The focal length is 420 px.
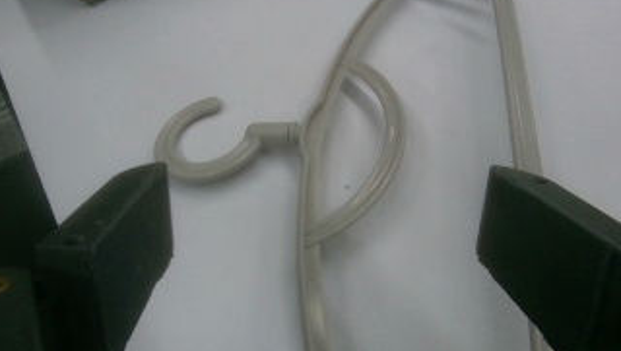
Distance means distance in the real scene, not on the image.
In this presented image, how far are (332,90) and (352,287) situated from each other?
0.11m

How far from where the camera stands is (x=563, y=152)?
220 mm

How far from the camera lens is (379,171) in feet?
0.66

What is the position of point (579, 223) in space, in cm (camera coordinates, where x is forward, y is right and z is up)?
(7.6, 4.6, -0.8)

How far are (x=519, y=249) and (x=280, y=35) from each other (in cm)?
23.3

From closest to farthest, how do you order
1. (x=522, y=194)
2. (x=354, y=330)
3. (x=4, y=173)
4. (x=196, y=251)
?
1. (x=522, y=194)
2. (x=354, y=330)
3. (x=196, y=251)
4. (x=4, y=173)

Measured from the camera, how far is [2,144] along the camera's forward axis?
3.277 feet

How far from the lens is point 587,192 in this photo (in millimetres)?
206

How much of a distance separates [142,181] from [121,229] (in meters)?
0.01

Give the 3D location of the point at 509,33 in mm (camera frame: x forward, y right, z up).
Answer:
(250, 116, 83)

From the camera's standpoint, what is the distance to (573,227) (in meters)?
0.08

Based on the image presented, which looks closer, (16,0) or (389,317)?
(389,317)

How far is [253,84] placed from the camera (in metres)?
0.26

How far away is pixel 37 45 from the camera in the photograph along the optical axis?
0.964 ft

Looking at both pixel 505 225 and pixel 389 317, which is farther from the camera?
pixel 389 317

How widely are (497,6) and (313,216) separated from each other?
0.17 m

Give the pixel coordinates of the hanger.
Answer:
[313,179]

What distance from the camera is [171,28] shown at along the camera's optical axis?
297 millimetres
